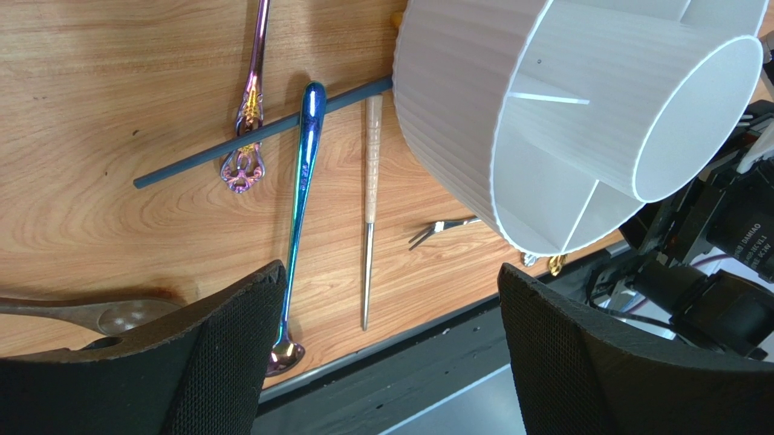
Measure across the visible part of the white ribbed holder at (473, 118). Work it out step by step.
Real span ≈ 13.8 cm
Opposite edges: (402, 132), (730, 132)
Apparent span = 730 − 402 = 328 px
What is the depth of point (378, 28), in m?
0.188
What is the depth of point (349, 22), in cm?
18.0
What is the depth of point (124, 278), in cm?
19.4
